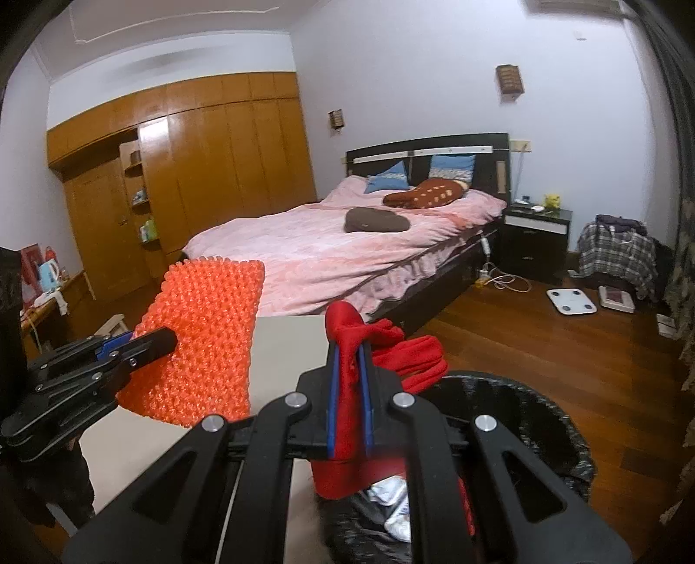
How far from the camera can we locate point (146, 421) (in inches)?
13.57

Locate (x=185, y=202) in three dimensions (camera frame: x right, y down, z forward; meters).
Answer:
(-1.925, -0.974, 2.614)

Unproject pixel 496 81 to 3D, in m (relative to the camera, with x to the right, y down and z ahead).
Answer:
(1.144, -1.575, 1.365)

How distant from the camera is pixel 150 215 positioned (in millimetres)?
2527

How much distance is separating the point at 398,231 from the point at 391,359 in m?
1.118

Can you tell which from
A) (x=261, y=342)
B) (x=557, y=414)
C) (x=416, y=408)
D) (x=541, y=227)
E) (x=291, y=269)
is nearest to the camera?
(x=416, y=408)

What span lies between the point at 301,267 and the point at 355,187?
182.3 centimetres

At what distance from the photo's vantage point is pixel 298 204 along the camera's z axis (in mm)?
3609

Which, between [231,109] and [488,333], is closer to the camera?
[488,333]

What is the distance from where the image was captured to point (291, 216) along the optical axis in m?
1.965

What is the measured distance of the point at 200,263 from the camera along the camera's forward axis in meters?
0.192

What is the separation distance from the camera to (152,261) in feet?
8.740

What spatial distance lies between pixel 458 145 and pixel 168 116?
316.2 cm

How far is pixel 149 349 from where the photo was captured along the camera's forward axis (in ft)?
0.405

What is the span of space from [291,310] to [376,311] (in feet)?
1.251

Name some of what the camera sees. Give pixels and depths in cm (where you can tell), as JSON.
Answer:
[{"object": "pink bed", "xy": [339, 252], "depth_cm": 101.9}, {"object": "wooden wardrobe", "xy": [196, 174], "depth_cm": 259.7}, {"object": "black-lined trash bin", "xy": [521, 404], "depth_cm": 30.7}, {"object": "white scale", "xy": [571, 300], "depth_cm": 118.5}, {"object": "plaid bag", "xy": [617, 256]}, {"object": "dark nightstand", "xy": [534, 234], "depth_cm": 139.8}]

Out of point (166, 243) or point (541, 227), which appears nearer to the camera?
point (541, 227)

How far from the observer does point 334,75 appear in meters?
2.516
